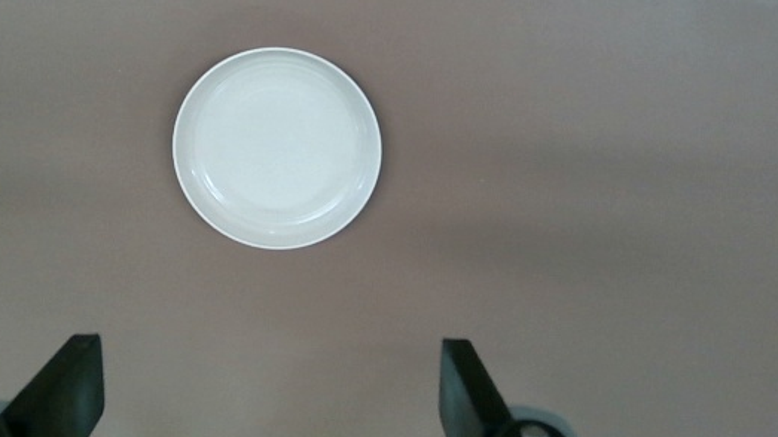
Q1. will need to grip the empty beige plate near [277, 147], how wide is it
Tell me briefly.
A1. Roughly 20.0 cm.

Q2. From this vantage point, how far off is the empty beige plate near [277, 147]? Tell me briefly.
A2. Roughly 56.7 cm from the viewpoint.

